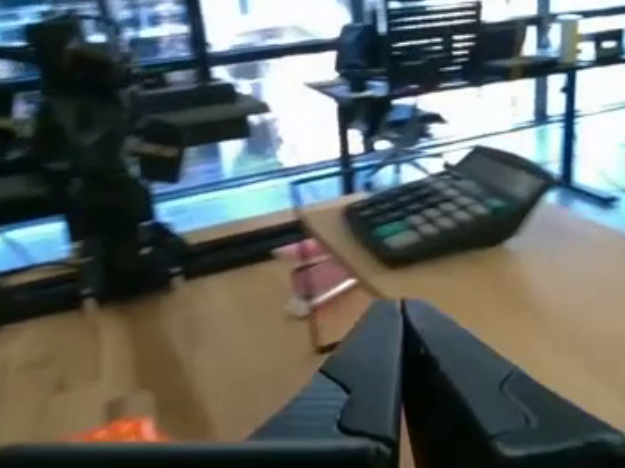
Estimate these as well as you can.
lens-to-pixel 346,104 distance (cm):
266.2
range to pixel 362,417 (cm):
6.3
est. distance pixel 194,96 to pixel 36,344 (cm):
68.0
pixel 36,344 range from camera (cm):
65.9
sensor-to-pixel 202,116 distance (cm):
112.9
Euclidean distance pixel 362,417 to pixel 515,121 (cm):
421.0
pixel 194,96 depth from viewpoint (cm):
120.2
